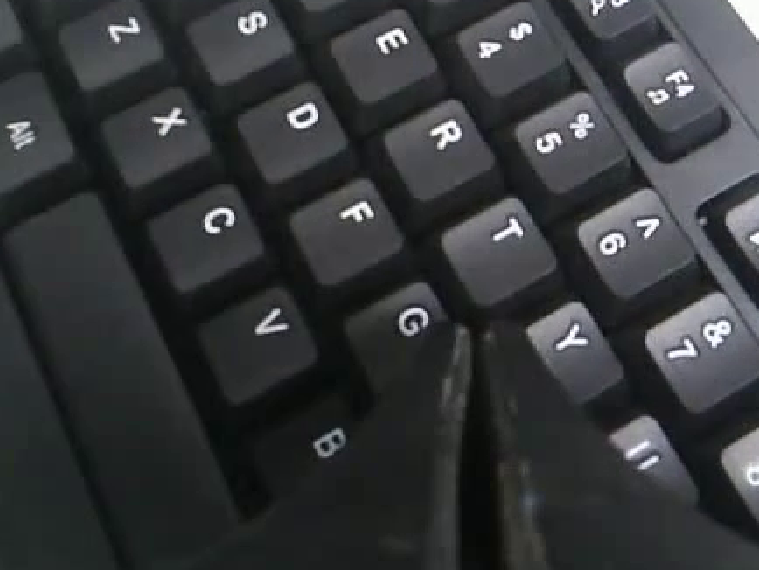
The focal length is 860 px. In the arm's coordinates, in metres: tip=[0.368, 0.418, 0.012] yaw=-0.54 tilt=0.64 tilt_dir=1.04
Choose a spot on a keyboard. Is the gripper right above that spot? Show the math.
Keyboard: at (284, 90)
Going straight down, the gripper lands at: (471, 432)
Error right in the picture ≈ -0.031 m
Error up in the picture ≈ 0.054 m
Picture right, in the arm's axes = (cos(yaw), sin(yaw)) = (cos(-0.54), sin(-0.54)) = (0.858, -0.514)
Picture up, in the arm's axes = (-sin(yaw), cos(yaw)) = (0.514, 0.858)
Move = error right × picture right + error up × picture up = -0.031 × (0.858, -0.514) + 0.054 × (0.514, 0.858) = (0.001, 0.062) m
Goal = tip + move = (0.368, 0.418) + (0.001, 0.062) = (0.369, 0.480) m
Length of the move = √(0.001² + 0.062²) = 0.062 m
Lined up (within 0.02 m)? 0.062 ≥ 0.02, so no
